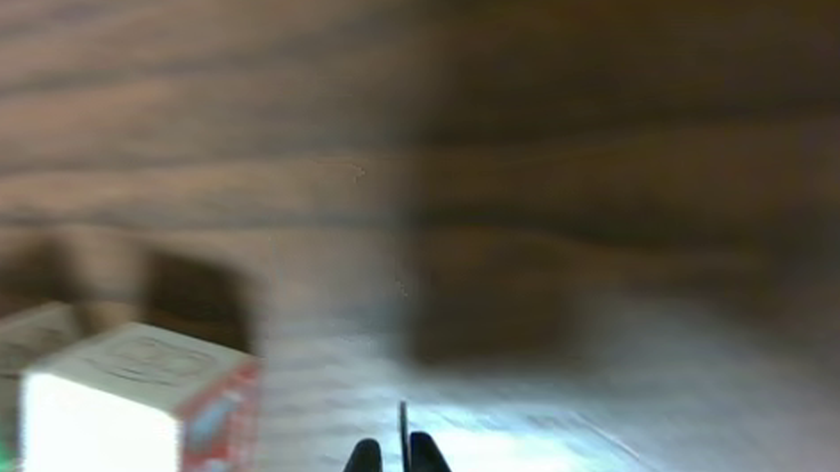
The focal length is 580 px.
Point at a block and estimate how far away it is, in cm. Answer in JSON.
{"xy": [139, 399], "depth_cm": 10.0}
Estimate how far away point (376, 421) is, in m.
0.120
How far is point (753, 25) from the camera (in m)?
0.088
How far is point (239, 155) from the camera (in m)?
0.116
